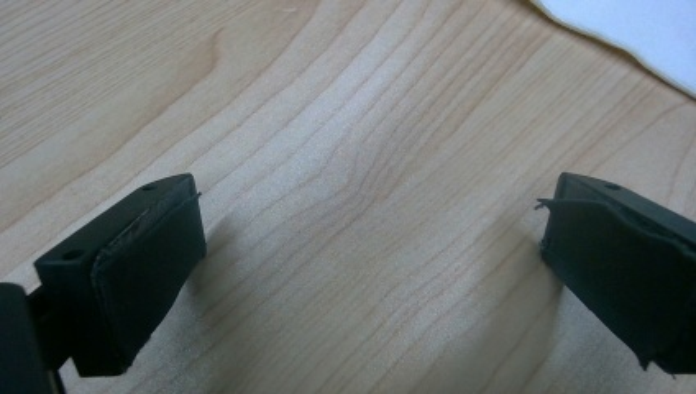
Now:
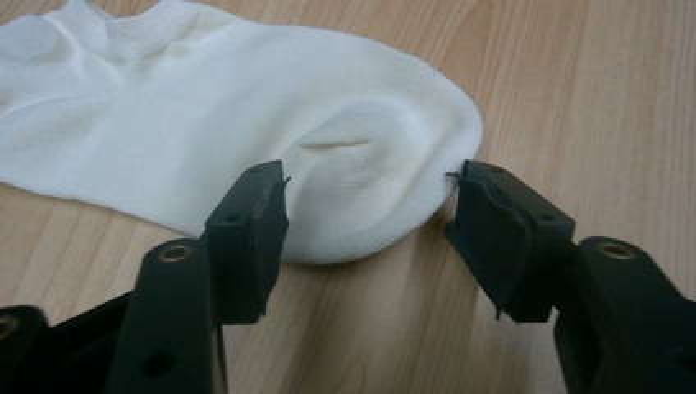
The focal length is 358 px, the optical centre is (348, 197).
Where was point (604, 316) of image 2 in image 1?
on the gripper
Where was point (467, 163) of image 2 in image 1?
on the gripper
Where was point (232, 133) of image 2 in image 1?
out of view
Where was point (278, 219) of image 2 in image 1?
on the gripper
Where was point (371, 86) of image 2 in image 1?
out of view
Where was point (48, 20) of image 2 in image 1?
out of view
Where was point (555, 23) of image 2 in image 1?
out of view
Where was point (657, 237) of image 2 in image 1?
out of view
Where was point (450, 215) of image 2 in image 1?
on the gripper
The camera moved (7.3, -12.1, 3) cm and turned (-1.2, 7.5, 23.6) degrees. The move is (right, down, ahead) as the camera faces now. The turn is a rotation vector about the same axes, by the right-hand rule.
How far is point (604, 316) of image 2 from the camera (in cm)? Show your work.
Match in image 1: it moves with the camera, so can't triangulate
Depth ≈ 5.6 cm
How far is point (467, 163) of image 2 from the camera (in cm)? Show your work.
Match in image 1: it moves with the camera, so can't triangulate
Depth ≈ 9.6 cm
